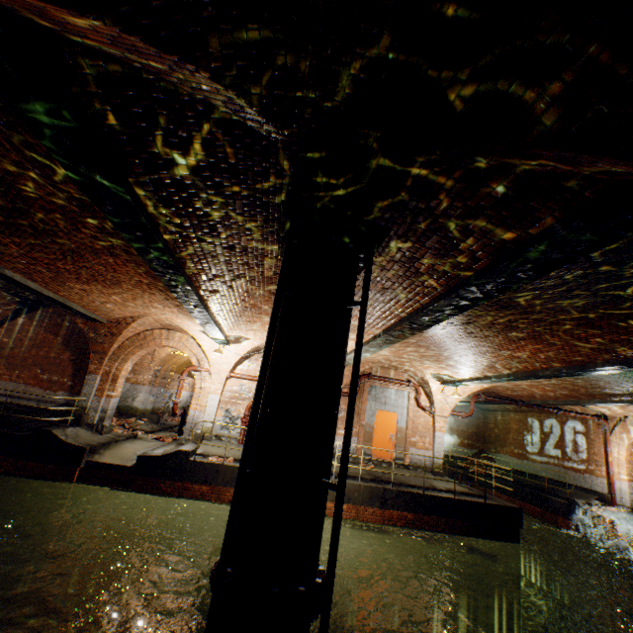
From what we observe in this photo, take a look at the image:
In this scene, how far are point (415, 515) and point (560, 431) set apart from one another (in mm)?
13015

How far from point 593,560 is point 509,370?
37.0 feet

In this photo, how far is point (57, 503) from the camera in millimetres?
10203

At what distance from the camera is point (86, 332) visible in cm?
1315

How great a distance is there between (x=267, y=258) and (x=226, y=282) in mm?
1536

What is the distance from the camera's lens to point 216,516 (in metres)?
10.8

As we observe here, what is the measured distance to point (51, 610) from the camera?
9289 mm

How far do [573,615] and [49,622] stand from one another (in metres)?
20.0

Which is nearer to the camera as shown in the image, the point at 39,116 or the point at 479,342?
the point at 39,116

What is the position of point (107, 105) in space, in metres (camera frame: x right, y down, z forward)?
(-1.79, -1.80, 2.70)

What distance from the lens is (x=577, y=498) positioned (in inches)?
596

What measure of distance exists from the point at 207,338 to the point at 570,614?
20053 mm

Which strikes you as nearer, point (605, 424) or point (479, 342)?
point (479, 342)

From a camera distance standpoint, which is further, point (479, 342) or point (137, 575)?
point (137, 575)

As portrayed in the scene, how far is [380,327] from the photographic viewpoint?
7.72 m

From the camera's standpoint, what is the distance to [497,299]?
5277mm

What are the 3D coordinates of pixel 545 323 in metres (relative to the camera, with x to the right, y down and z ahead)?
(4.79, 0.16, 6.62)

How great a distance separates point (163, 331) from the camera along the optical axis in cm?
1411

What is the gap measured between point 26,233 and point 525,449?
2677cm

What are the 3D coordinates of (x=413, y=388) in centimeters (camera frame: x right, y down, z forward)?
(465, 342, 1509)

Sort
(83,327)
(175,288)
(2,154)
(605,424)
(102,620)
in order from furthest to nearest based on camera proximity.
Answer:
(605,424), (83,327), (102,620), (175,288), (2,154)

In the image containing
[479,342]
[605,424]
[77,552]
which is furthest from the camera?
[605,424]

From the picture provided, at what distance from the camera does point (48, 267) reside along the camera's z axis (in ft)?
26.2
